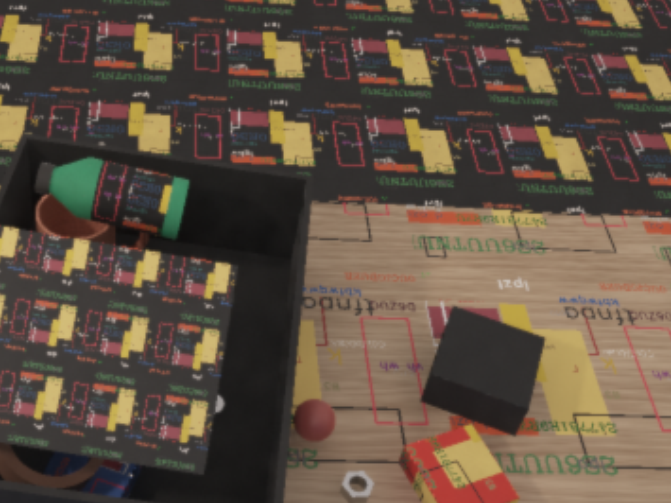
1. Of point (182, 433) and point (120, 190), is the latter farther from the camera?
yes
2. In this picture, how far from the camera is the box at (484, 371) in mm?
991 millimeters
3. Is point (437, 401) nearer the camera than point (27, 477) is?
no
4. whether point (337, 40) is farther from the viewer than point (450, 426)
yes
